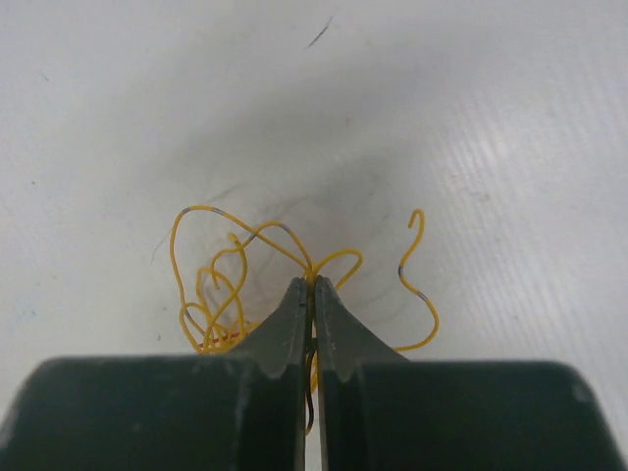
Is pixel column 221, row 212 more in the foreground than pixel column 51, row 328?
Yes.
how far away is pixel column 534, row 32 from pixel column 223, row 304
167 millimetres.
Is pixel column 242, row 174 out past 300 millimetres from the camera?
No.
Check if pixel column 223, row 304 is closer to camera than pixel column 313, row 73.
No.
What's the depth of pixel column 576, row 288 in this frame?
147 millimetres.
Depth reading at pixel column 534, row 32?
135 millimetres.
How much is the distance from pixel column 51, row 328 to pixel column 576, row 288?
254 millimetres.
